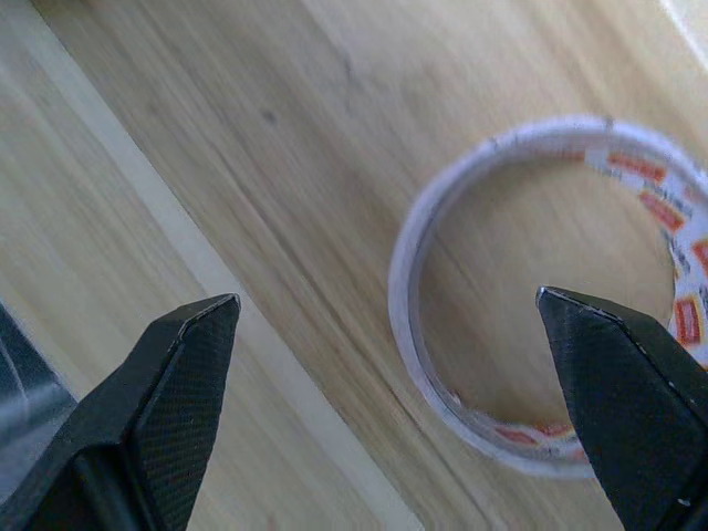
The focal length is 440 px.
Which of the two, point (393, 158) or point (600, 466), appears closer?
point (600, 466)

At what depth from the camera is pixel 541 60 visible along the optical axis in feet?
0.440

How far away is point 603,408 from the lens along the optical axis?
3.03 inches

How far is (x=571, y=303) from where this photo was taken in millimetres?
90

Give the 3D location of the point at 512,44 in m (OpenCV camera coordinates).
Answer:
(0.051, -0.069, 0.135)

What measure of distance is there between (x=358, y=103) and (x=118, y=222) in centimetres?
8.5

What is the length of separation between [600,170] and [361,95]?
0.259 feet

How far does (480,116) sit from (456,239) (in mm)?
39

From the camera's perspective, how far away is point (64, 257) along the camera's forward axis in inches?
5.40

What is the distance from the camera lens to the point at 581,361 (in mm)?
85

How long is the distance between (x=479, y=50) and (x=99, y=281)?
14.1 centimetres

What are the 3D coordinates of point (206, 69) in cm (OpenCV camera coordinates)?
(-4.6, -6.3, 13.9)

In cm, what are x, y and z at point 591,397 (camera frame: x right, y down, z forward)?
(4.6, 2.5, 8.1)

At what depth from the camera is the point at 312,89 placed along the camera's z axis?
0.454 ft

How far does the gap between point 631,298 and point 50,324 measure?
18.9 centimetres

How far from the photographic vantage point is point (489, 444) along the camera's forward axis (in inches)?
5.15

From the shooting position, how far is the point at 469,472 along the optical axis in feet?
0.461

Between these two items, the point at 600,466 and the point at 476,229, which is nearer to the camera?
the point at 600,466

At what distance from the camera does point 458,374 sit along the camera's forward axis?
0.140 m

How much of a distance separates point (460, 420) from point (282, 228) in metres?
0.082
